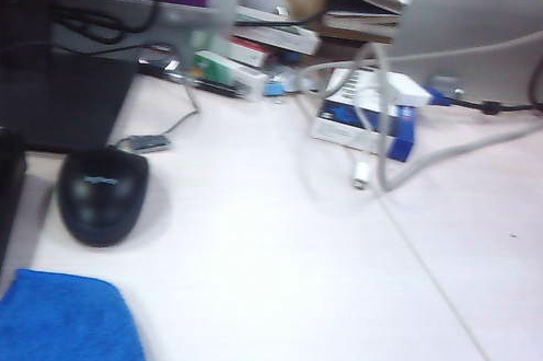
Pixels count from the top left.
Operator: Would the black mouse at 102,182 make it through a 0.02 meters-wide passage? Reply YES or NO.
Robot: NO.
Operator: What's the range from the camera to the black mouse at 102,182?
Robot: 32.2 centimeters.
